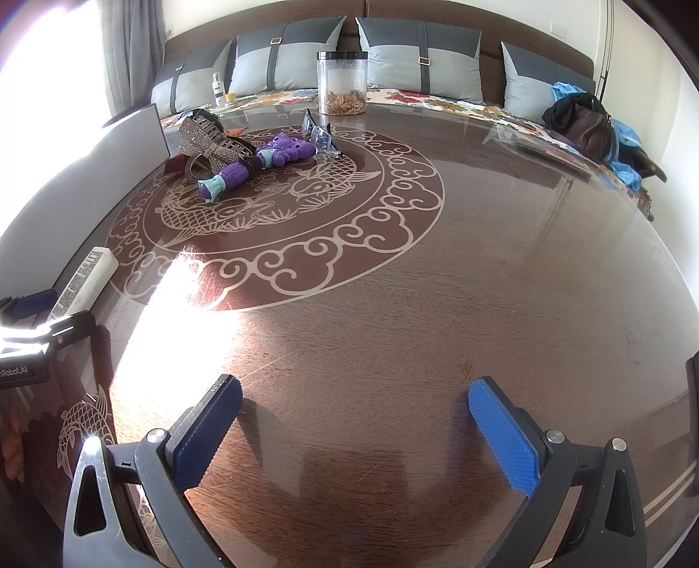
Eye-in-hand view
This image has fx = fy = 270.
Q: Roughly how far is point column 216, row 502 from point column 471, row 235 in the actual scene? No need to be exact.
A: roughly 217 mm
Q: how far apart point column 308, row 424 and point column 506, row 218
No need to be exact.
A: roughly 210 mm
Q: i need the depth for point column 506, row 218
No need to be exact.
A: roughly 193 mm
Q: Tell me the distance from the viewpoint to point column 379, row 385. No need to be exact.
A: roughly 114 mm
